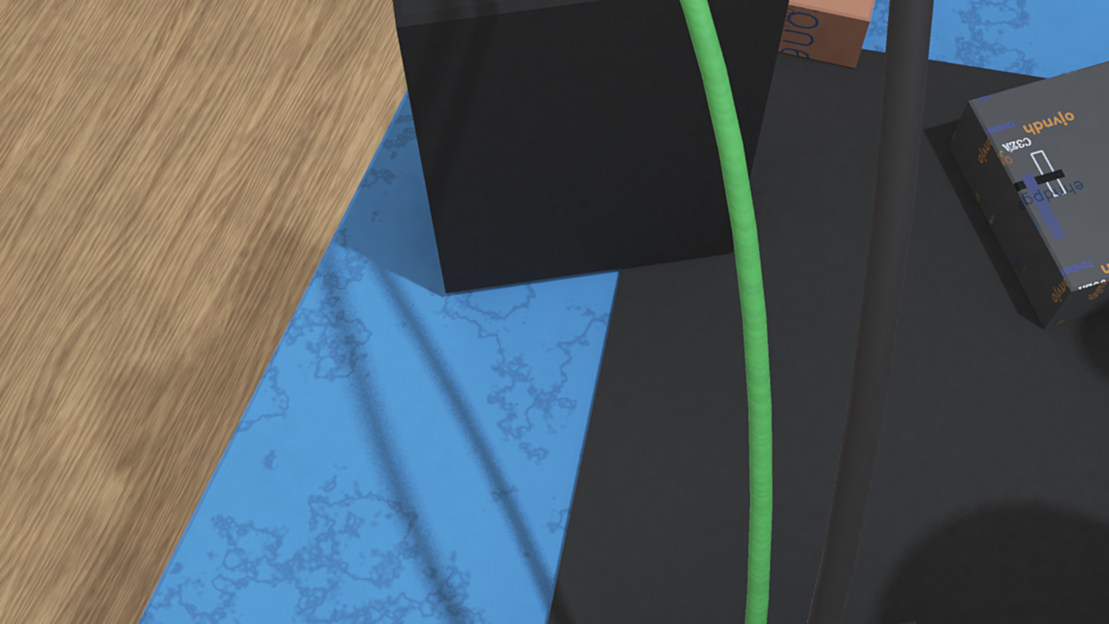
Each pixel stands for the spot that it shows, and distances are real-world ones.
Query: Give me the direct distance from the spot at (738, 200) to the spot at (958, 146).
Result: roughly 23.9 cm
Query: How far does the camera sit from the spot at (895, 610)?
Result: Somewhere near 41.3 cm.
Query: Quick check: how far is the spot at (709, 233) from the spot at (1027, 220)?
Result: Roughly 10.1 cm in a straight line.
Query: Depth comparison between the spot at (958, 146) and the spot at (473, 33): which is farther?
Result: The spot at (958, 146) lies farther out.
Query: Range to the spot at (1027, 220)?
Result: Estimated at 44.1 cm.
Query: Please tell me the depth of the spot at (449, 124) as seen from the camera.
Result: That's 37.0 cm.
